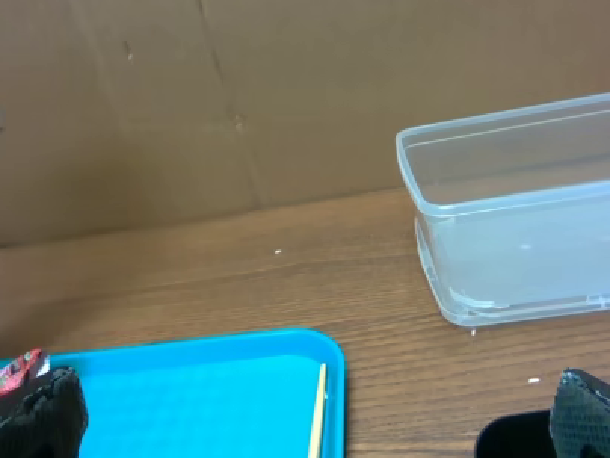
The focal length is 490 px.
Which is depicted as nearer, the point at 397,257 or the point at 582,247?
the point at 582,247

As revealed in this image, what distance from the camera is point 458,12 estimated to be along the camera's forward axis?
20.46 inches

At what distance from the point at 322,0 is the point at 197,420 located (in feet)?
1.421

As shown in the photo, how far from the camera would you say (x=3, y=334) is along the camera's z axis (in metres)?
0.515

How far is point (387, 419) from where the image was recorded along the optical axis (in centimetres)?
31.8

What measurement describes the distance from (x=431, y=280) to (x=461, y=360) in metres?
0.092

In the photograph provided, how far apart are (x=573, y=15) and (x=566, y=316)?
0.345m

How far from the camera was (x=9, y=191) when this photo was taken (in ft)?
2.244

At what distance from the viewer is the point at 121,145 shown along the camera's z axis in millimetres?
634

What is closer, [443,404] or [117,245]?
[443,404]

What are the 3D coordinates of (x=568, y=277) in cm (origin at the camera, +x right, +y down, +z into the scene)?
(19.2, 3.5, 35.1)

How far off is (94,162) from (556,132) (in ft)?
1.819

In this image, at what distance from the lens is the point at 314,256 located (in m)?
0.520

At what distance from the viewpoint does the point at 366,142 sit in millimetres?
604

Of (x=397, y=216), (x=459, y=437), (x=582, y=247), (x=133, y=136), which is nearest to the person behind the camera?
(x=459, y=437)

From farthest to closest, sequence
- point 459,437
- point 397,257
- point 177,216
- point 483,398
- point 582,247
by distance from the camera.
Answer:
point 177,216 > point 397,257 > point 582,247 > point 483,398 > point 459,437

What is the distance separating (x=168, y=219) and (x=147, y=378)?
32.1cm

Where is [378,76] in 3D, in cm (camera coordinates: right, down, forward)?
(8.5, -17.7, 56.1)

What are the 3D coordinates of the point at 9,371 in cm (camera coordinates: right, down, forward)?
(-22.7, 10.9, 38.2)

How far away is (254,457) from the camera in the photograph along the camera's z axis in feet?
1.016

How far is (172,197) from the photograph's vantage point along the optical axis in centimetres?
66.5

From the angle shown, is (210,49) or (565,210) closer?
(565,210)

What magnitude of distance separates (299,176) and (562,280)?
0.358 meters
